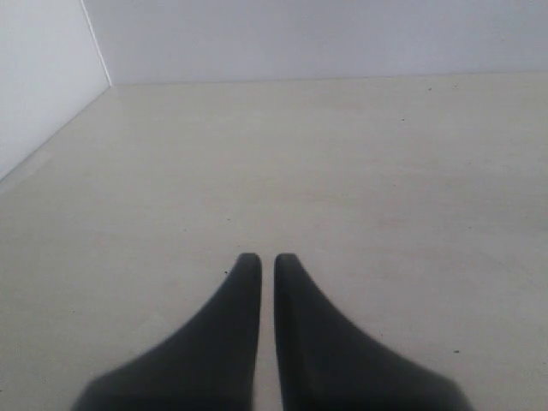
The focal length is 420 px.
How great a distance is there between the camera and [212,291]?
34.9cm

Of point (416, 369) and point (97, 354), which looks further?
point (97, 354)

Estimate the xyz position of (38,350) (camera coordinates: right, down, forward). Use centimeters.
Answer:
(-17.7, 12.4, 32.2)

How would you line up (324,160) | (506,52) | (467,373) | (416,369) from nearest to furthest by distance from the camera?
(416,369), (467,373), (324,160), (506,52)

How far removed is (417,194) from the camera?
42.1 cm

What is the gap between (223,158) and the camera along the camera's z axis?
0.523 m

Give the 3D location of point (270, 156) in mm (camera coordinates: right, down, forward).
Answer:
(-3, -37, 516)

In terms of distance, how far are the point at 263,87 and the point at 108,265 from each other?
40.9 cm

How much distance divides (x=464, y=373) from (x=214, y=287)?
19.2 cm

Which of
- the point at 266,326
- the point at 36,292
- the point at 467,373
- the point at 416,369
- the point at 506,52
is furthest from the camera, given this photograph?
the point at 506,52

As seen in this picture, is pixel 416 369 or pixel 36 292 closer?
pixel 416 369

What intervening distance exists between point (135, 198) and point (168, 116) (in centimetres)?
21.0

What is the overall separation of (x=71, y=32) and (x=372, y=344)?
0.743 m

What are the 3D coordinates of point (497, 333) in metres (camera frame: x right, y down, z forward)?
(0.153, 0.100, 0.290)

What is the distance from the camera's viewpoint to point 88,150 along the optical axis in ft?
1.920

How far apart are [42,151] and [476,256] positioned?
55.9 centimetres

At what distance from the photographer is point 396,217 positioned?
39.7 centimetres

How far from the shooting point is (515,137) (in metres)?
0.485

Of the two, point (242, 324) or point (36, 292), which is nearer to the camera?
point (242, 324)

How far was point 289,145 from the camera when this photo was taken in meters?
0.532

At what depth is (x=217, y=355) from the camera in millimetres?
63

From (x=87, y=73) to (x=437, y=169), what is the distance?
581 mm

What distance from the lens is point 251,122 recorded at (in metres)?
0.598
